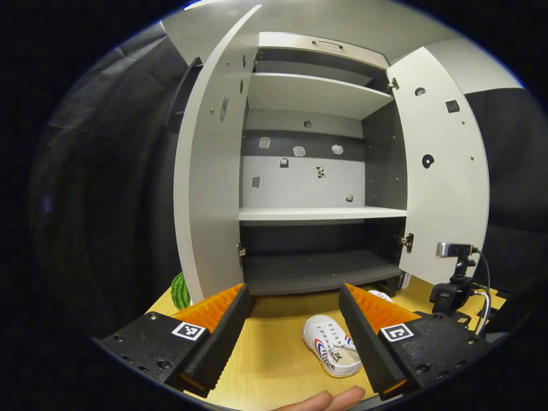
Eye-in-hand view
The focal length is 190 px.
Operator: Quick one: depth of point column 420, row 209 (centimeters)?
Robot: I'd say 35.1 cm.
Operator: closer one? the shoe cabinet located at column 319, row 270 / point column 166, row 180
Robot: The shoe cabinet located at column 319, row 270, it seems.
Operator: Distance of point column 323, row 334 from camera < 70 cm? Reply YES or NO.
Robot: YES.
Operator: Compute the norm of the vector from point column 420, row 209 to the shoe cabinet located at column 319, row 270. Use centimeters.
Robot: Straight line: 33.4 cm.
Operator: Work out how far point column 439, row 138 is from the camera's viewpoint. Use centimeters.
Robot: Point column 439, row 138 sits about 26.7 cm away.
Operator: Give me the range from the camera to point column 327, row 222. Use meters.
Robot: It's 0.636 m away.
